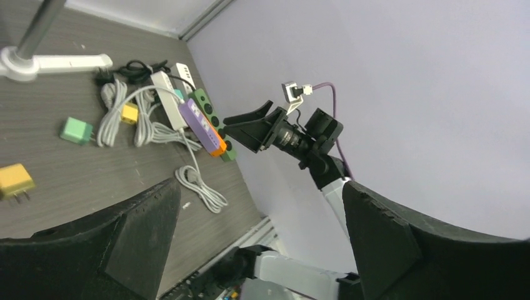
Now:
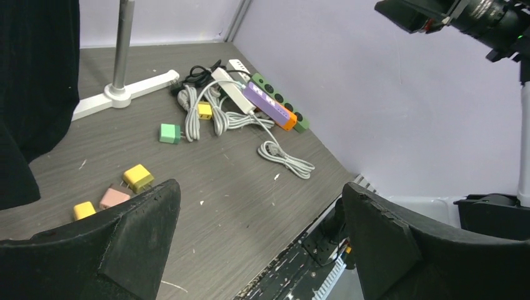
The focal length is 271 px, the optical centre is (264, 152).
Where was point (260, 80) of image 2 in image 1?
[202, 97]
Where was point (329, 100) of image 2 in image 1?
hidden
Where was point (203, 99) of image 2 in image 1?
[132, 100]
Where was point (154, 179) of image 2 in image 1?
[34, 186]
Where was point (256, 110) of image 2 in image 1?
[187, 129]
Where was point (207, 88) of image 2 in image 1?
[141, 91]
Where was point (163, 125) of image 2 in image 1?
[71, 119]
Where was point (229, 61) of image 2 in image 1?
[176, 65]
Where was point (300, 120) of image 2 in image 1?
[229, 149]
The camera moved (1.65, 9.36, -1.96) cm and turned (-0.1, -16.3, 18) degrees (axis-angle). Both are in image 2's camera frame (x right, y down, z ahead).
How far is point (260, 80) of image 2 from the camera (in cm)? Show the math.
In image 1: (202, 97)
Lens distortion: small
Corrected for the turn = (202, 97) rotated by (0.1, 16.3, -18) degrees = (265, 108)
Shift in y = 108 - 80 = 28 px
Pixels from centre = 108 - 152 = -44 px
Depth = (focal length * move down - pixels from centre * move ahead) / shift = (271 * 9.36 - (-44) * (-1.96)) / 28 = (2536.56 - 86.24) / 28 = 2450.32 / 28 = 87.5 cm
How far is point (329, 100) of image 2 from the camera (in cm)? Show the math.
In image 1: hidden, so can't triangulate
Depth ~ 91.6 cm
